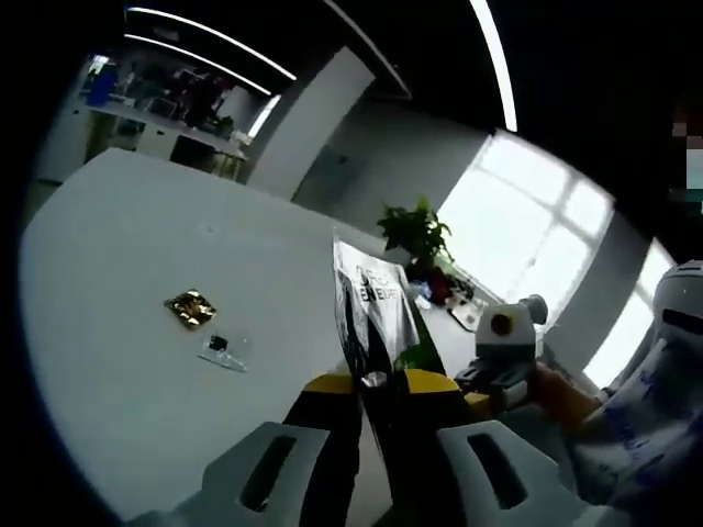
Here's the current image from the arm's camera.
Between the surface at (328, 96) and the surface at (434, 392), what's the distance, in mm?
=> 3021 millimeters
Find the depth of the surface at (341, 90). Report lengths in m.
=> 2.190 meters
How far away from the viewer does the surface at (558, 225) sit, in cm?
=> 182.9 centimeters
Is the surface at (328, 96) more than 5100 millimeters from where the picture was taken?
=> nope
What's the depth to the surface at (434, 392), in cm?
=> 8.0 centimeters
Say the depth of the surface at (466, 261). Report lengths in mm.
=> 2302 millimeters
